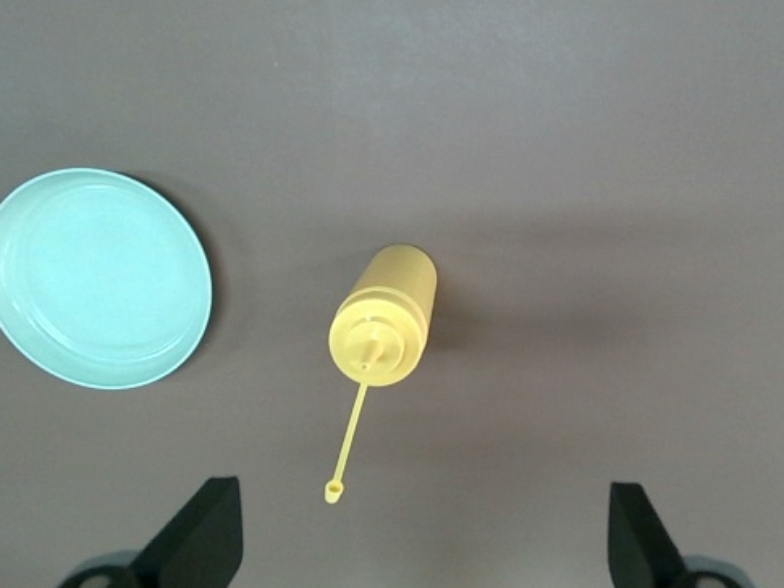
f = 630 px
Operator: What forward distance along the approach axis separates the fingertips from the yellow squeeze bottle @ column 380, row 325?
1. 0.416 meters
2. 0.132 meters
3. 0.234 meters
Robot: 3
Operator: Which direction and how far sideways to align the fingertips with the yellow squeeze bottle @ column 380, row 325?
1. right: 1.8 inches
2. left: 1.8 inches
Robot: 2
